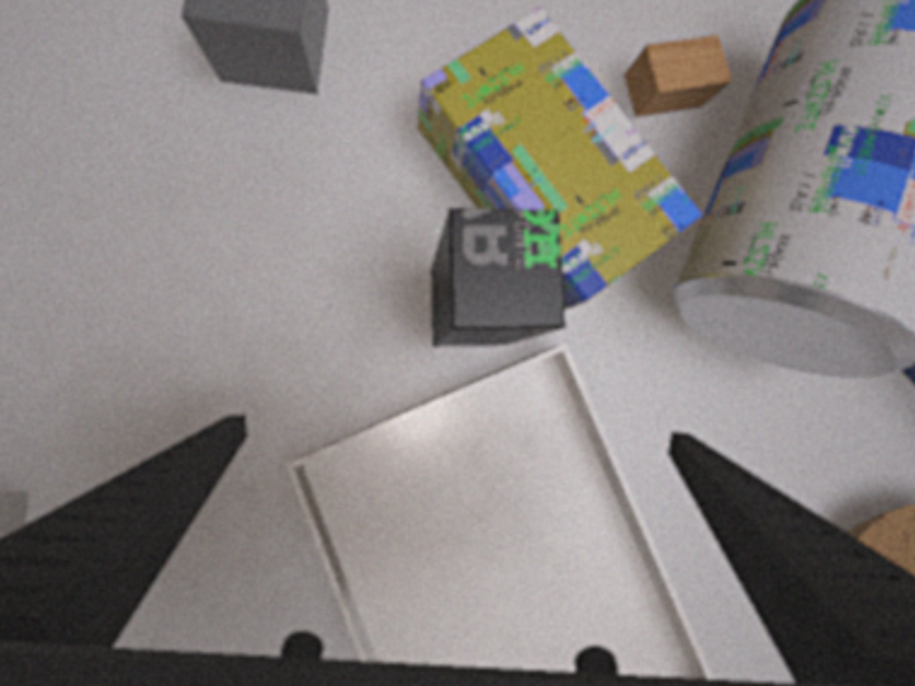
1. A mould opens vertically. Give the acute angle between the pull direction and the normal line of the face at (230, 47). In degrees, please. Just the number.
90
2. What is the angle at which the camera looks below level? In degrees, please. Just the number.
82
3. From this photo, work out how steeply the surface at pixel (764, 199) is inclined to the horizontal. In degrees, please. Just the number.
61
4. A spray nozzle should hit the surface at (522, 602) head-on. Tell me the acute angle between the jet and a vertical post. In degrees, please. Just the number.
0
